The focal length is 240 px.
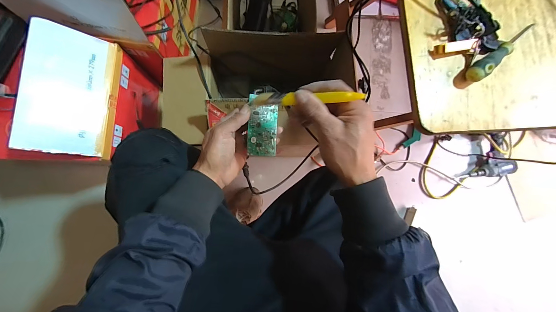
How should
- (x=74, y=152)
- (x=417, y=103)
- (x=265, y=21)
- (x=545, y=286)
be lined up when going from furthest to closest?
1. (x=545, y=286)
2. (x=265, y=21)
3. (x=74, y=152)
4. (x=417, y=103)

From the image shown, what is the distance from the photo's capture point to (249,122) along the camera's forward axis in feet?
1.258

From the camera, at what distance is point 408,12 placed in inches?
13.53

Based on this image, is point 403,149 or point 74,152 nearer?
point 74,152

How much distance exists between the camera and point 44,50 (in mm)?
484

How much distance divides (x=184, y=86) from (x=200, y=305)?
477 mm

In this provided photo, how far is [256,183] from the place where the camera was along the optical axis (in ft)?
2.960

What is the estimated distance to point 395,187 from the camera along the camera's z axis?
88.6cm

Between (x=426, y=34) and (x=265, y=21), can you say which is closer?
(x=426, y=34)

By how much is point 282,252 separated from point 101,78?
564mm

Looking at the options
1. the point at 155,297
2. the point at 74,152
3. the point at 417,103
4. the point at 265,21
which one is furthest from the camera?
the point at 265,21

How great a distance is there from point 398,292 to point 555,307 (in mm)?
1178

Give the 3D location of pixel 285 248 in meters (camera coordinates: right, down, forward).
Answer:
(0.013, 0.161, 0.409)

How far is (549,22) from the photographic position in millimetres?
361

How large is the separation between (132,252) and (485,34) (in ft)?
1.784

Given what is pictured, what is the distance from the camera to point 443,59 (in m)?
0.339

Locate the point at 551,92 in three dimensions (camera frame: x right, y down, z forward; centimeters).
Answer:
(40.7, -9.4, 35.2)

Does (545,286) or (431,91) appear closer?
(431,91)

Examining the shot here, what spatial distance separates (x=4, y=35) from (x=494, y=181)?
1.535 m

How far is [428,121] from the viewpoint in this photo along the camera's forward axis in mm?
330

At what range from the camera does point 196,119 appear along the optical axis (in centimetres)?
55.4

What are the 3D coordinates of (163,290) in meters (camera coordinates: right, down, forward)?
(-0.134, 0.157, 0.276)

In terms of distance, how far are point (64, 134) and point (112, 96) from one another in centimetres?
13.1
